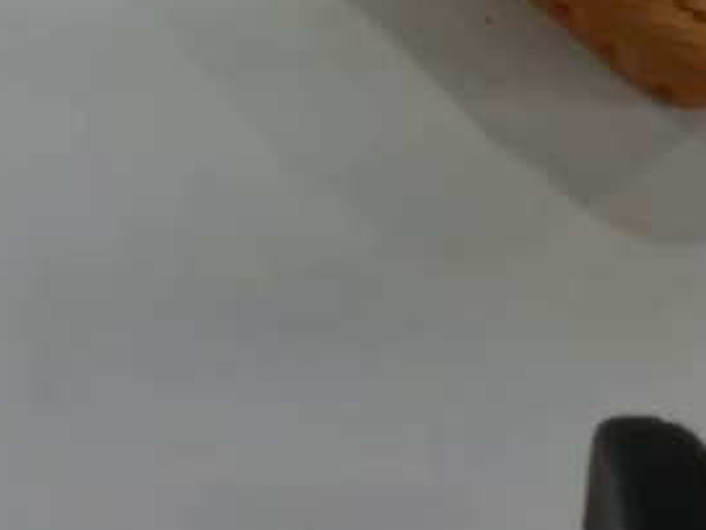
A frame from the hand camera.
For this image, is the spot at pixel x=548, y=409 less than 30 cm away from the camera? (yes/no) No.
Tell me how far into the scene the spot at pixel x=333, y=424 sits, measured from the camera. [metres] 0.444
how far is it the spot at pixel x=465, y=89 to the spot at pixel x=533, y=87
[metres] 0.020
